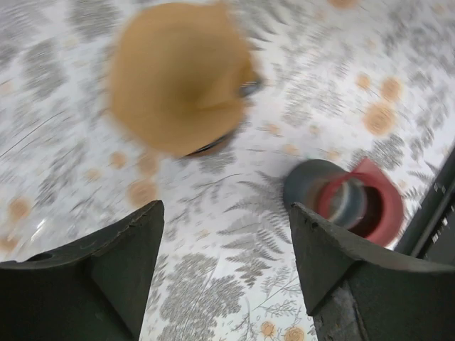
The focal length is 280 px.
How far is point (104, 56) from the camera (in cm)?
34.7
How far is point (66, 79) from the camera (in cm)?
34.7
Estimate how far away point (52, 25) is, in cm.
34.2
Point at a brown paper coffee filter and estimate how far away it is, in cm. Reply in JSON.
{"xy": [182, 64], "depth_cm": 21.6}
